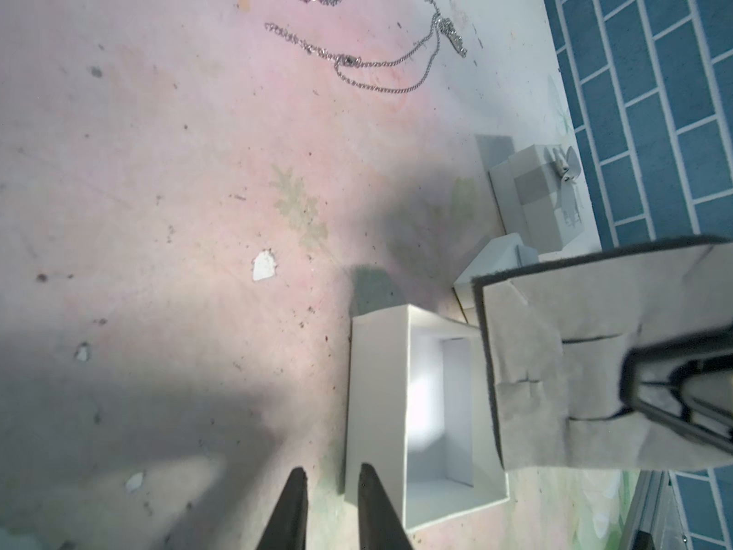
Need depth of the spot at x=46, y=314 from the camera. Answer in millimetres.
approx. 68 mm
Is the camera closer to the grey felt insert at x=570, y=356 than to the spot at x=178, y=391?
nope
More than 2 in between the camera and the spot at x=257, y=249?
yep
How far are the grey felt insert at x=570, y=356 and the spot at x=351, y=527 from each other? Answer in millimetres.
approx. 99 mm
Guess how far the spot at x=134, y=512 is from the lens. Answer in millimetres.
approx. 72 mm
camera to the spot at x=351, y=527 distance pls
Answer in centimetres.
approx. 11.5 cm
